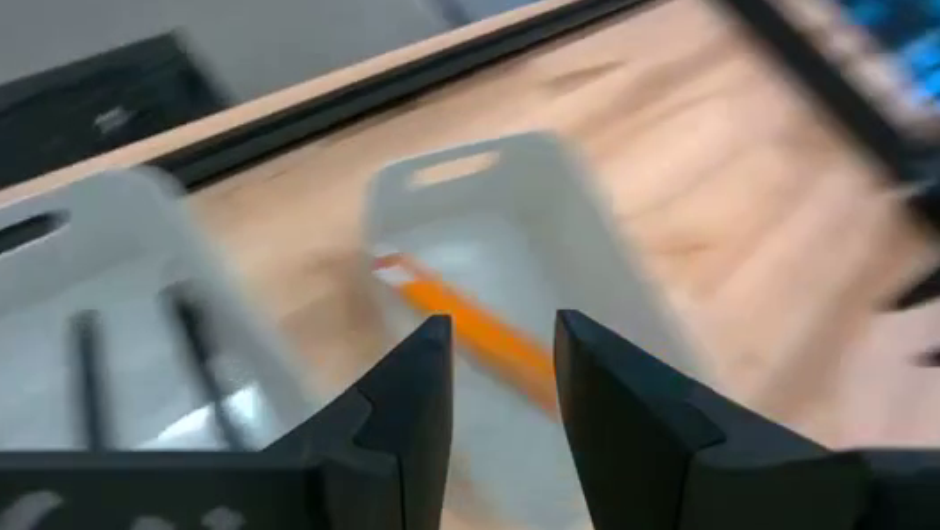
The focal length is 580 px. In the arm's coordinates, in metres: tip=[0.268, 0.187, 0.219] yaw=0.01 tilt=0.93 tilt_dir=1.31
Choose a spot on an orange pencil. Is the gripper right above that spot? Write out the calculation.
Orange pencil: at (500, 345)
Where the gripper would land: (323, 491)
Error right in the image ≈ 0.086 m
Error up in the image ≈ 0.074 m
Image right, in the arm's axes = (cos(yaw), sin(yaw)) = (cos(0.01), sin(0.01)) = (1.000, 0.010)
Image up, in the arm's axes = (-sin(yaw), cos(yaw)) = (-0.010, 1.000)
Move = error right × image right + error up × image up = 0.086 × (1.000, 0.010) + 0.074 × (-0.010, 1.000) = (0.085, 0.075) m
Goal = tip + move = (0.268, 0.187) + (0.085, 0.075) = (0.353, 0.262) m
Length of the move = √(0.085² + 0.075²) = 0.113 m
Lined up (within 0.02 m)? 0.113 ≥ 0.02, so no
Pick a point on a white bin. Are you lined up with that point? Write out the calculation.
White bin: at (487, 207)
Where the gripper would land: (323, 491)
Error right in the image ≈ 0.091 m
Error up in the image ≈ 0.183 m
Image right, in the arm's axes = (cos(yaw), sin(yaw)) = (cos(0.01), sin(0.01)) = (1.000, 0.010)
Image up, in the arm's axes = (-sin(yaw), cos(yaw)) = (-0.010, 1.000)
Move = error right × image right + error up × image up = 0.091 × (1.000, 0.010) + 0.183 × (-0.010, 1.000) = (0.089, 0.184) m
Goal = tip + move = (0.268, 0.187) + (0.089, 0.184) = (0.357, 0.371) m
Length of the move = √(0.089² + 0.184²) = 0.204 m
Lined up (within 0.02 m)? 0.204 ≥ 0.02, so no
